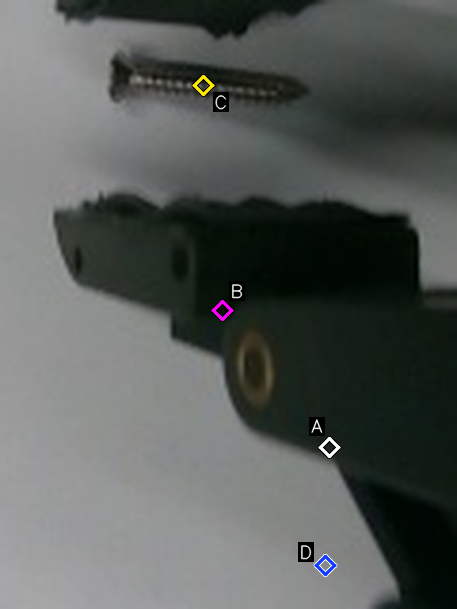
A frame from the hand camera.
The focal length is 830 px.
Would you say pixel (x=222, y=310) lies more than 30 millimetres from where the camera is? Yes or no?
Yes.

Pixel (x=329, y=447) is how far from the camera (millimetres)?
About 67 millimetres.

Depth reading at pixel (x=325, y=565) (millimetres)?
About 113 millimetres.

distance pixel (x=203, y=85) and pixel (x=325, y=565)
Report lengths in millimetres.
About 63 millimetres.

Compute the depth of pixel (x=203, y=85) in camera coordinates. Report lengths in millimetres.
About 105 millimetres.

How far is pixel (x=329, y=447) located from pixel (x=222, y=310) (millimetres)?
About 17 millimetres.

